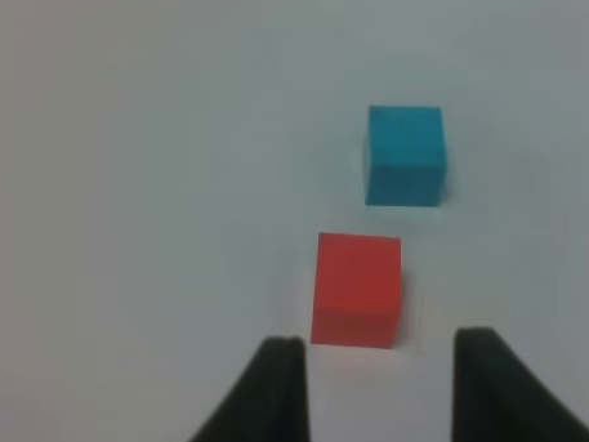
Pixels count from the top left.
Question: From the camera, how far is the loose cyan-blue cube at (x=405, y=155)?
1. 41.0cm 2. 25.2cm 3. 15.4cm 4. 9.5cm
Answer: 1.

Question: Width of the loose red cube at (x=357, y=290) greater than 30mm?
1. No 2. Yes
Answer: 2.

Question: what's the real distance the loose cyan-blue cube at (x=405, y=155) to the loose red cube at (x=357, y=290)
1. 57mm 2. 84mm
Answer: 2.

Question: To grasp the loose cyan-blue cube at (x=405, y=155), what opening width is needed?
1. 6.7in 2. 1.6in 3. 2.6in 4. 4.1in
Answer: 2.

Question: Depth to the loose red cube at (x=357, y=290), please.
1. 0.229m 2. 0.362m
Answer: 2.

